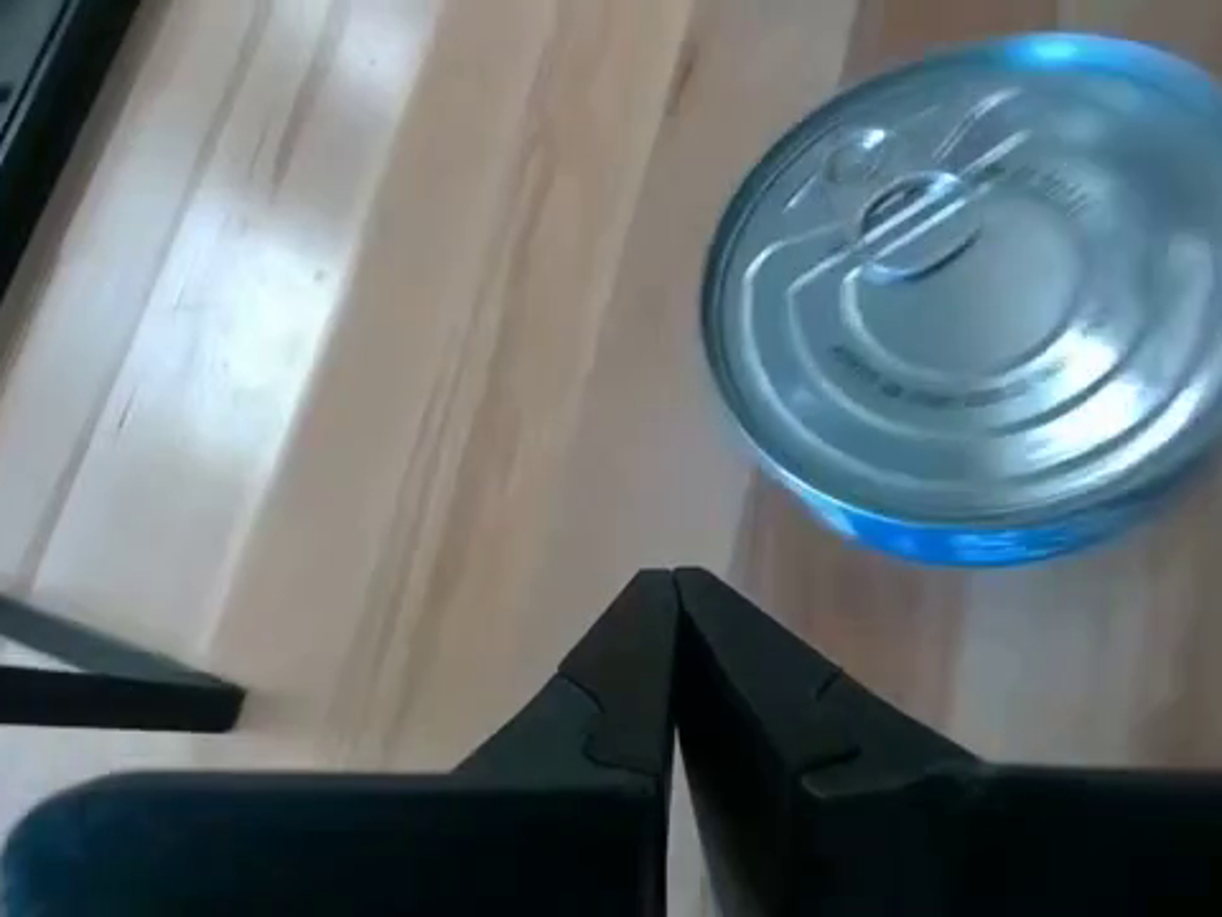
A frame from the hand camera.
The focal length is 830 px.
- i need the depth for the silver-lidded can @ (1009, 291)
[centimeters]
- I'd estimate 12.5 cm.
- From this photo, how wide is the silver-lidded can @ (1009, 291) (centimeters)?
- Around 8.7 cm, I'd say.
